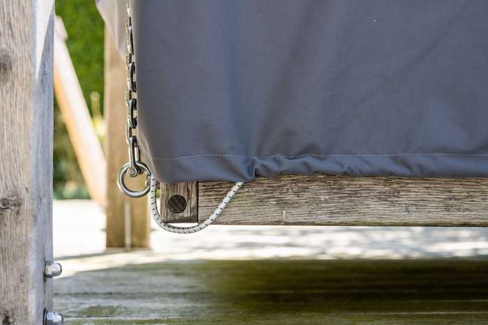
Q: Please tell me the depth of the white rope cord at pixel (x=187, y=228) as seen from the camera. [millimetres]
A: 1426
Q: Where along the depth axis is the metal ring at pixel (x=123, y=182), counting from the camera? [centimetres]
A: 141.7
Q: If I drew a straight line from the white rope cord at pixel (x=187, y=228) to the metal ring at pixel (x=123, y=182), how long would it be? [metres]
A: 0.120
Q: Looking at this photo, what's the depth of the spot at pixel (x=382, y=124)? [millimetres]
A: 1408
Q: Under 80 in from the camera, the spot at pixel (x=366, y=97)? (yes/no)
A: yes
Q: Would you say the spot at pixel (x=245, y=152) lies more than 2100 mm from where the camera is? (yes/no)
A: no
